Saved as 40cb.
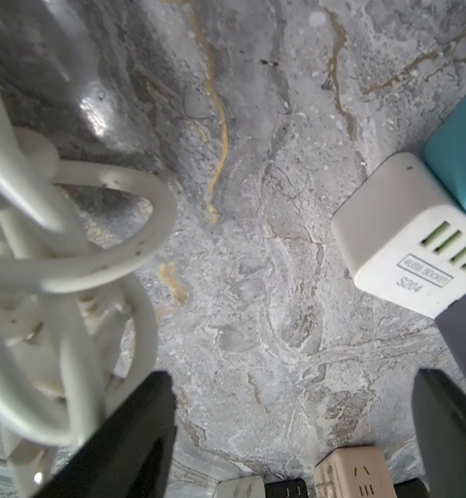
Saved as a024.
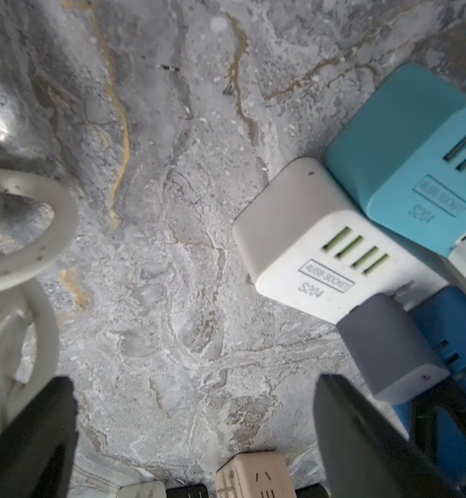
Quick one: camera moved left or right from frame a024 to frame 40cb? Left
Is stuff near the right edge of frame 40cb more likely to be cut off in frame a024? No
